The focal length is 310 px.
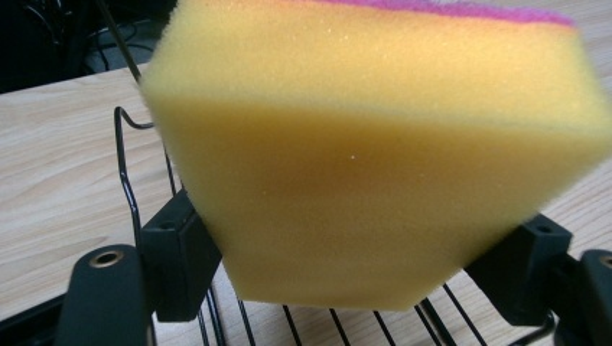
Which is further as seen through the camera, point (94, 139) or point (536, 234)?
point (94, 139)

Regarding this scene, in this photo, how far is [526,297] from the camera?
0.07 meters

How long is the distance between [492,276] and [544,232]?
0.058ft

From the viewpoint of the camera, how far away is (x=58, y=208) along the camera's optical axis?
205mm

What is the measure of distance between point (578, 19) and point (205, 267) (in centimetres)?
45.3

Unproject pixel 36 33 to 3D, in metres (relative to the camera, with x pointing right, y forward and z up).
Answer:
(-0.941, 1.087, 0.488)

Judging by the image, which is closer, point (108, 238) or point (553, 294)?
point (553, 294)

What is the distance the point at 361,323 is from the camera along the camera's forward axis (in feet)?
0.54

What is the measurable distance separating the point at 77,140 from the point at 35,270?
0.338ft

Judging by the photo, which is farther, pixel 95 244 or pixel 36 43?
pixel 36 43

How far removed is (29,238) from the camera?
0.19 m

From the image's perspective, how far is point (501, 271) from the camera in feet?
0.25

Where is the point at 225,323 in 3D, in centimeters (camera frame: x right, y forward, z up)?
(-4.2, 16.5, -8.0)

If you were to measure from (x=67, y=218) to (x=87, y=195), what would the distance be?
0.061 ft

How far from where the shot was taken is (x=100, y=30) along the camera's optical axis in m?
1.53

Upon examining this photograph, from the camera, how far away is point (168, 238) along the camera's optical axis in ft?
0.22

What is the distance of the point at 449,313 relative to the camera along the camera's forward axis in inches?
6.54

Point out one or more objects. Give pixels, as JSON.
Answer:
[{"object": "yellow sponge", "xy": [376, 166]}]
